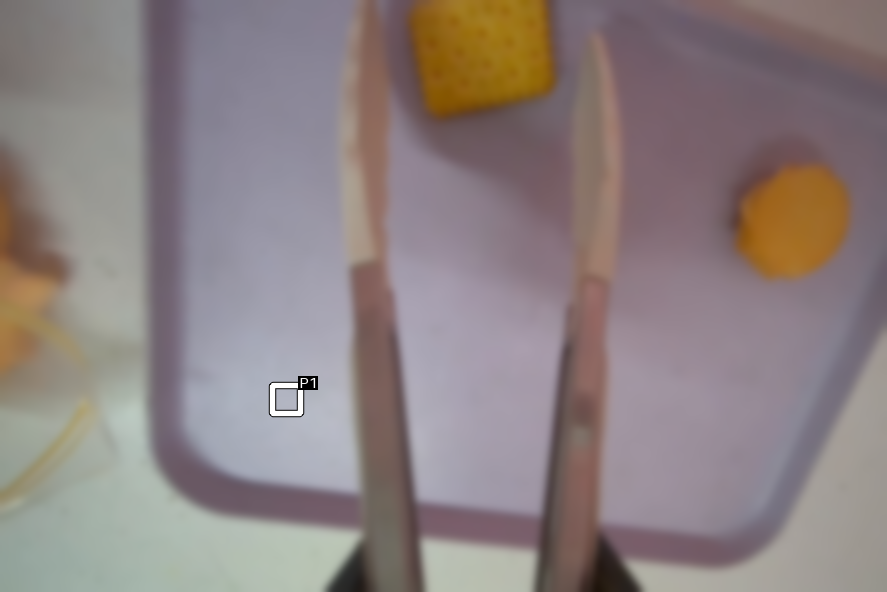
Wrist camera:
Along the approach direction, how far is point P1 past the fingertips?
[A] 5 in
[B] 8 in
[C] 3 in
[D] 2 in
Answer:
C
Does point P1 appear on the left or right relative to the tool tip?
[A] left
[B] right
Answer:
A
